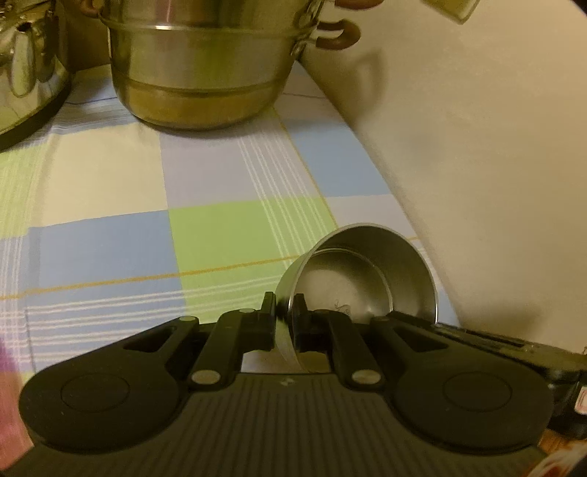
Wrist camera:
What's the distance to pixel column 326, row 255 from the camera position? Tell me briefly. 0.197 meters, roughly.
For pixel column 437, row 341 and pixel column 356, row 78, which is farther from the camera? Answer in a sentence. It would be pixel column 356, row 78.
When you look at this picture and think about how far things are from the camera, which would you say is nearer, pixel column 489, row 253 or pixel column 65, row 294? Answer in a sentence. Pretty sure it's pixel column 65, row 294.
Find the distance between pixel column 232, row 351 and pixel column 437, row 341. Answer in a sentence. It comes to 0.065 meters.
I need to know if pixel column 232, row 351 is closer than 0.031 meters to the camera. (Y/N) N
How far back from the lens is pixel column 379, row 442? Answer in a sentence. It's 0.038 meters away.
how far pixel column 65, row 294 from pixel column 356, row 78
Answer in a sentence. That's roughly 0.495 meters.
